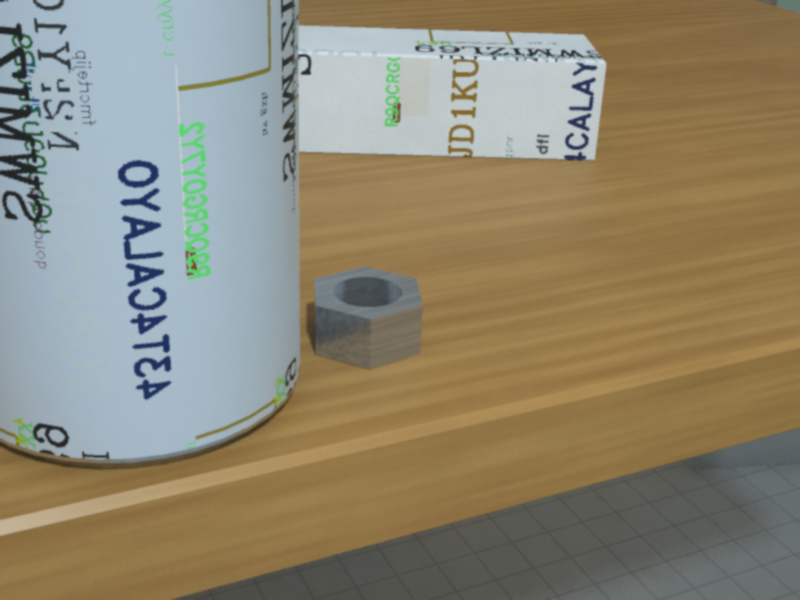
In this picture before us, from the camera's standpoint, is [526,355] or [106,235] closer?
[106,235]

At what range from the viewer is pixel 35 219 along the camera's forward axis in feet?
0.628

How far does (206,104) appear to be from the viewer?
0.190 metres

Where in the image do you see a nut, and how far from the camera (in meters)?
(367, 326), 0.254 meters

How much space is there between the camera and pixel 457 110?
0.392m

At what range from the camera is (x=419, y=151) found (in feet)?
1.309

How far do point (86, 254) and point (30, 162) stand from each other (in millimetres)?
19

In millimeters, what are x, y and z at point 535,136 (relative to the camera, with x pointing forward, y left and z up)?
(397, -50, 60)

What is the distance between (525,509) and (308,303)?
4.329ft

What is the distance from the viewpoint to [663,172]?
0.395 m

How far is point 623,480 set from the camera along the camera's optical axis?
1.631 m

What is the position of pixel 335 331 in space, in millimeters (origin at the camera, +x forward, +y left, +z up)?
(258, 15, -7)

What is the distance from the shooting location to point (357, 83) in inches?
15.24

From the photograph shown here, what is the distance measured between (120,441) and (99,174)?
5.5 cm

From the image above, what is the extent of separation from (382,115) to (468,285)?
0.112 metres

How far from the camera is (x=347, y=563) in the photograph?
143.9cm

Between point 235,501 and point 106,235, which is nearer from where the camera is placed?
point 106,235

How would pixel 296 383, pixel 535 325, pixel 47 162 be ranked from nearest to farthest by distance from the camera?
pixel 47 162, pixel 296 383, pixel 535 325
